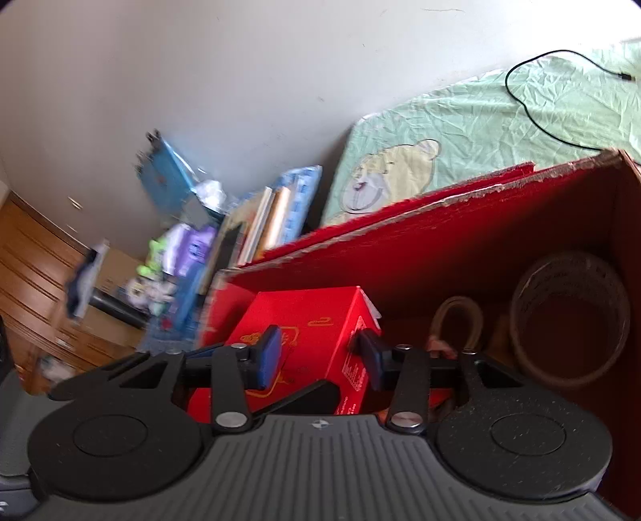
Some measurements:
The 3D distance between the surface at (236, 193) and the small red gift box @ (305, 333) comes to 76.3cm.
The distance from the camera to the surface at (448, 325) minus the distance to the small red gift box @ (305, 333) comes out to 7.0cm.
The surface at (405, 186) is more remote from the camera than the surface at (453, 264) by 18.0cm.
